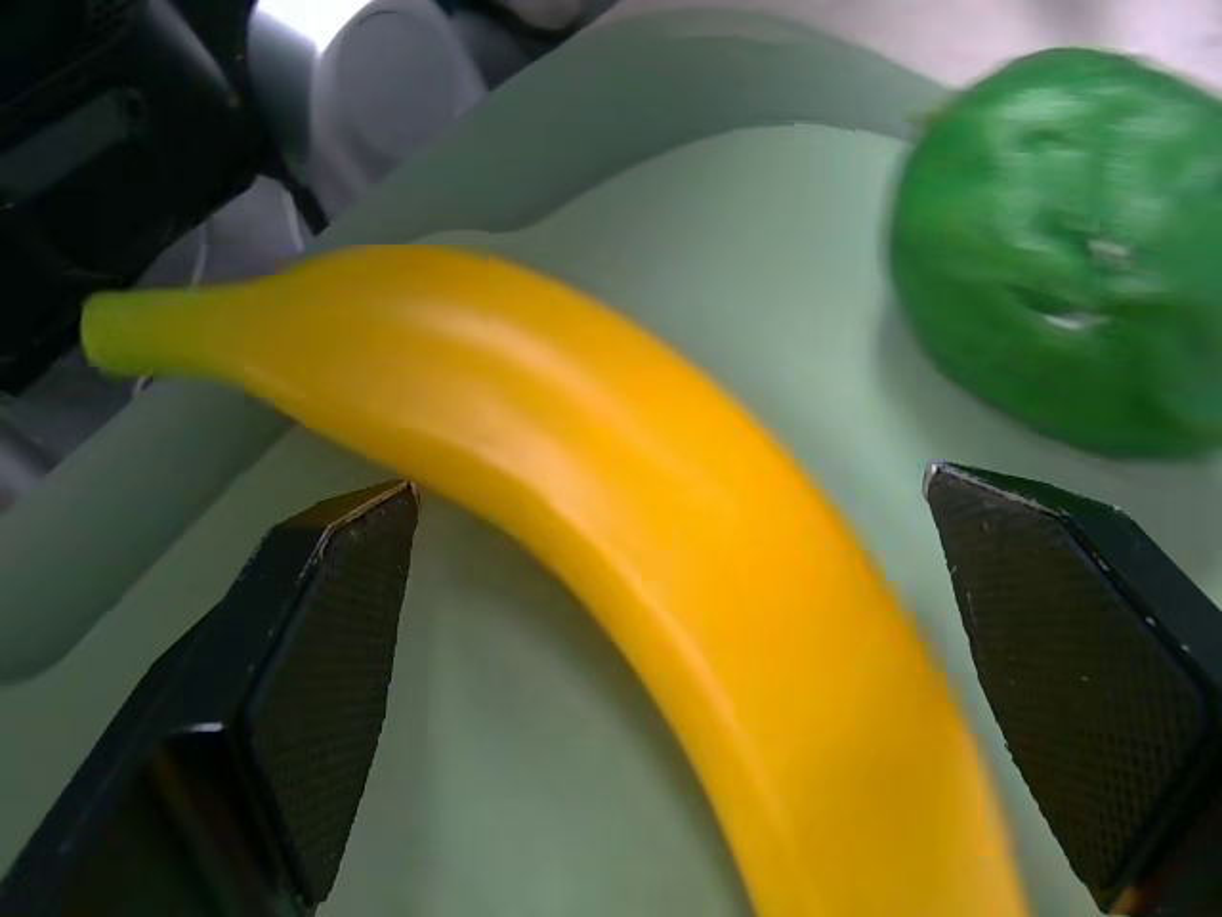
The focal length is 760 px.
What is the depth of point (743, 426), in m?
0.101
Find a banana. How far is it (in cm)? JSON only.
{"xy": [451, 363], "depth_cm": 9.8}
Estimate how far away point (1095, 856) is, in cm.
6.9
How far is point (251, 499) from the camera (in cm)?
11.0
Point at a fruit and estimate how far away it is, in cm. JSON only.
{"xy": [1058, 276], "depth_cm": 10.3}
